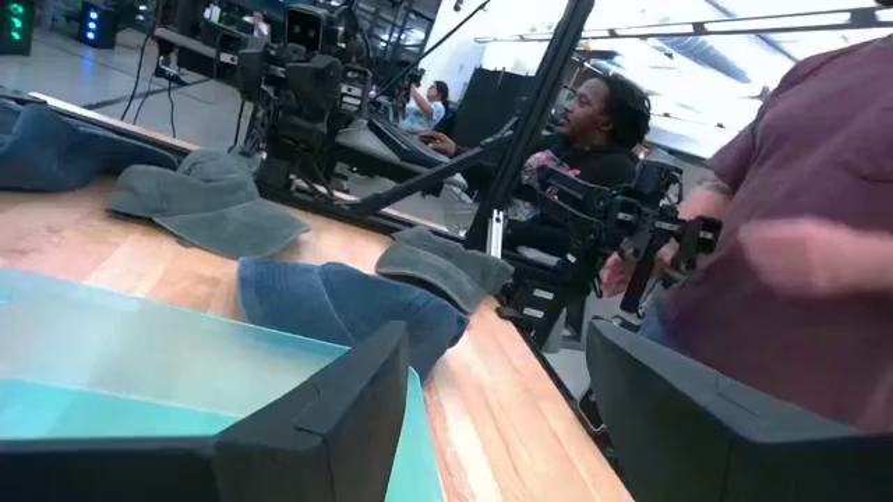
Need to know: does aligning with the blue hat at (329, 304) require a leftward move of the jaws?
Yes
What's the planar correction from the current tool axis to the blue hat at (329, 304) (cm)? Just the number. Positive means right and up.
-12.0, -12.6
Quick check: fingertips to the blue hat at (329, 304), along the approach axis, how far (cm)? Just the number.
27.2
